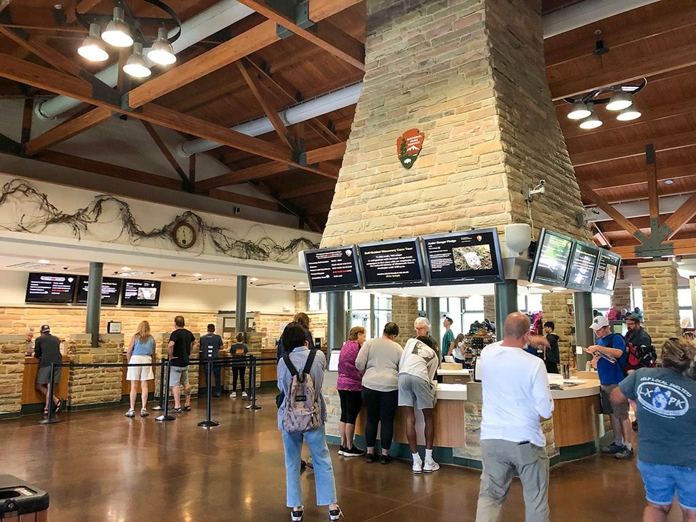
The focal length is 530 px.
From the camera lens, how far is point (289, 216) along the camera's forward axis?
15.3 meters

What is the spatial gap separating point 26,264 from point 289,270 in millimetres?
5942

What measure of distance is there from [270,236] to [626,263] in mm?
12864

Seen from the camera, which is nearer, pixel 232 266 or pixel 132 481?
pixel 132 481

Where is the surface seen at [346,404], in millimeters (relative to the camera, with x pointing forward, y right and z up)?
(5902, -11, -1606)

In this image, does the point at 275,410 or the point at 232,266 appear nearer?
the point at 275,410

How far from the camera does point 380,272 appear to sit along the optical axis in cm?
599

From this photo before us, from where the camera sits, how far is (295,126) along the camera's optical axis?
10.2 m

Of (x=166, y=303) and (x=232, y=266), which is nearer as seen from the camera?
(x=232, y=266)

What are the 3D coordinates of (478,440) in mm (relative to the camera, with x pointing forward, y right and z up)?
(5332, 1319, -1816)

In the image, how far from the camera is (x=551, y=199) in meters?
5.94

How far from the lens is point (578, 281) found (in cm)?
599

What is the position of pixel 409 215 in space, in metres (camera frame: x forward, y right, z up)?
(5.94, 0.69, 0.51)

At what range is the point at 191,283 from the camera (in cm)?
1587

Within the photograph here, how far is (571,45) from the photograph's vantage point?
768cm

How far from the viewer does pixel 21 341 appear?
28.9 feet

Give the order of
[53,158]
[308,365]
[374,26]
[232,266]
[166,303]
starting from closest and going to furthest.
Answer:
1. [308,365]
2. [374,26]
3. [53,158]
4. [232,266]
5. [166,303]

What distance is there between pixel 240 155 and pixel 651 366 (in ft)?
33.8

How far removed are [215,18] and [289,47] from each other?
69.5 inches

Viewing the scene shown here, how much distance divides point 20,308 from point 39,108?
492 centimetres

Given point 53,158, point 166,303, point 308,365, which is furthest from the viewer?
point 166,303

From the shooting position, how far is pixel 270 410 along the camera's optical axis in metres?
9.41

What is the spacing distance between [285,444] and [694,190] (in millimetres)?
12789
